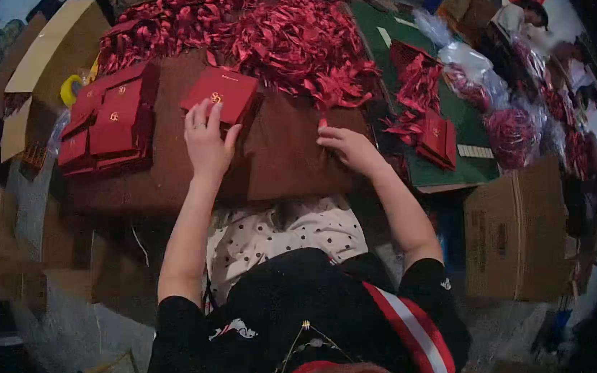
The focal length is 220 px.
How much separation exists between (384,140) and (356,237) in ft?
0.855

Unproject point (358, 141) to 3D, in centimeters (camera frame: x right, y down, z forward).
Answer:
(12.7, -9.3, 44.3)

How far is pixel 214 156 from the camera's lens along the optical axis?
363mm

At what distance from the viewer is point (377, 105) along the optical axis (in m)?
0.549

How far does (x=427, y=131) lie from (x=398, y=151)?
0.359 feet

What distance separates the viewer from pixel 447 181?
523 mm

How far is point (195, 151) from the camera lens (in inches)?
13.90

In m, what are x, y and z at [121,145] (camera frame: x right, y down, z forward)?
(-0.402, -0.091, 0.378)

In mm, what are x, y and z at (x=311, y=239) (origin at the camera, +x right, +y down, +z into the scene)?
(32, 131, 532)

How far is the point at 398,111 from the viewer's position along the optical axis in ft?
1.781

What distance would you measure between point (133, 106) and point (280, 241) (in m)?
0.480

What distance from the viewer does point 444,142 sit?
1.672ft

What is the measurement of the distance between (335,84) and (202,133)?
339mm

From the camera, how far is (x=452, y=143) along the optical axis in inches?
20.29

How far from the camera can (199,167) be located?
0.354 m

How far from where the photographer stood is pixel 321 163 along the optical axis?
1.728 ft

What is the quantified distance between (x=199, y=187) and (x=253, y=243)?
0.703 feet
